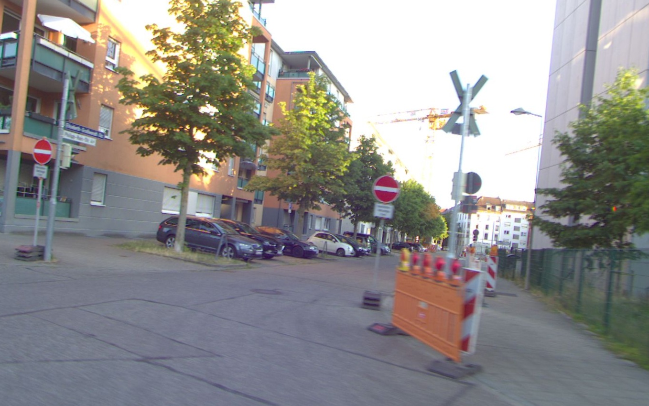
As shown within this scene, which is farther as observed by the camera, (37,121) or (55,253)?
(37,121)

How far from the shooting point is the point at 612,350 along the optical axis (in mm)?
7906

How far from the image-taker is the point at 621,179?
56.5 ft

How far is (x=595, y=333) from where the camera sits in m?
9.61

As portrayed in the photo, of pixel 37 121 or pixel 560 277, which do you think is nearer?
pixel 560 277

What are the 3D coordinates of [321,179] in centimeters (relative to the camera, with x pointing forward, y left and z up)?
(2650, 18, 125)

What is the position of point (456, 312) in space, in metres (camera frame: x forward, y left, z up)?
(6.15, -1.71, -1.38)

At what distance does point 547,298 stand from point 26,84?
1894cm

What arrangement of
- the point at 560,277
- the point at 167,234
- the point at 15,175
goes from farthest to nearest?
1. the point at 167,234
2. the point at 15,175
3. the point at 560,277

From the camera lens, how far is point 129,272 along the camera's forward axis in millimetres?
12133

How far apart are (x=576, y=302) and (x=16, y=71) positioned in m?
19.4

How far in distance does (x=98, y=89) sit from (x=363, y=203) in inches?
993

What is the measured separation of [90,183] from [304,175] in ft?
40.9

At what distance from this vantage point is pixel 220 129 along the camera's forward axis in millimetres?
15336

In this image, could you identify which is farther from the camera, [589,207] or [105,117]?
[105,117]

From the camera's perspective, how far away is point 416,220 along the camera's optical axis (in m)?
63.9

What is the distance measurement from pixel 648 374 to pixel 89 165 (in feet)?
63.7

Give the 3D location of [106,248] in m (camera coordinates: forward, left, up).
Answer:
(15.83, 7.47, -1.52)

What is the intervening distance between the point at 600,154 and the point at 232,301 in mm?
16918

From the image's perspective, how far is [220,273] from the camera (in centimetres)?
1427

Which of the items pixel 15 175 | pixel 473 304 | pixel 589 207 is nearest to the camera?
pixel 473 304

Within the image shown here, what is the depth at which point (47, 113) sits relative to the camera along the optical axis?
19804 mm

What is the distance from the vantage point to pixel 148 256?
15667 mm
